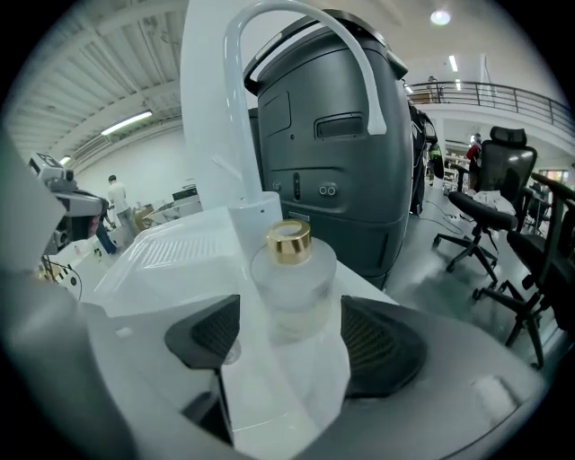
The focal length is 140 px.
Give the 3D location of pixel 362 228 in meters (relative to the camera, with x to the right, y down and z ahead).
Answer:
(0.188, -0.003, 0.315)

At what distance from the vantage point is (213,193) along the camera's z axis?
478mm

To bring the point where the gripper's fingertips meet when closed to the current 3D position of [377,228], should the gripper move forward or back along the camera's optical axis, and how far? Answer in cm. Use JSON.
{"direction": "forward", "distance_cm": 18.8}

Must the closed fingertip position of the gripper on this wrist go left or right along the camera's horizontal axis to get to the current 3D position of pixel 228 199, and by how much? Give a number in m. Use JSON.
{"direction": "left", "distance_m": 0.233}

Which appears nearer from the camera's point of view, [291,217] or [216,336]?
[216,336]

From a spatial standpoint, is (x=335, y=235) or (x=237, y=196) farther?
(x=237, y=196)

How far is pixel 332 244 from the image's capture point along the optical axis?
394 mm

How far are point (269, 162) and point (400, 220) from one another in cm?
45.3

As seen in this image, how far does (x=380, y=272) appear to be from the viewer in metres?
0.335

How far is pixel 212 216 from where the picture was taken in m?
0.442

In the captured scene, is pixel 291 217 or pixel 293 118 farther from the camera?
pixel 291 217

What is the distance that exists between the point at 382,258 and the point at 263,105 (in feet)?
1.943

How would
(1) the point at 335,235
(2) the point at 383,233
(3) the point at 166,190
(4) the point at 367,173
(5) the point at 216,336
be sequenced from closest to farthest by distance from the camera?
(5) the point at 216,336, (4) the point at 367,173, (2) the point at 383,233, (1) the point at 335,235, (3) the point at 166,190

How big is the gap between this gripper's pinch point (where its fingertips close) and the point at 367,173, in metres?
0.289

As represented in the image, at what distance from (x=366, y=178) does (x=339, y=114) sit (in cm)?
15.1

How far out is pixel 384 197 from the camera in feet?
0.850

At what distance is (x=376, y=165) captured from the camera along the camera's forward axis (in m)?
0.236

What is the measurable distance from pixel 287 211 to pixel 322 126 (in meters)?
0.298

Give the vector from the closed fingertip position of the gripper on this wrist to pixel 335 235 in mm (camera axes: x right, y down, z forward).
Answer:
(144, -36, 270)

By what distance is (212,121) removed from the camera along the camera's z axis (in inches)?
14.72

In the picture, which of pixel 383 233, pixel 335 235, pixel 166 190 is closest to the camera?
pixel 383 233

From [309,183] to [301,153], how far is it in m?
0.089

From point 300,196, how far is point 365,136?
248 mm

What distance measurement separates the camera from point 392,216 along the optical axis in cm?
27.3

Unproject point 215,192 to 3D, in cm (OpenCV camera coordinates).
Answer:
(-28.6, -14.7, 48.0)

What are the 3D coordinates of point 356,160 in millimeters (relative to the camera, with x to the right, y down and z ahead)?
(147, -151, 254)

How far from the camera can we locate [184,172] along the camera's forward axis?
2.581 meters
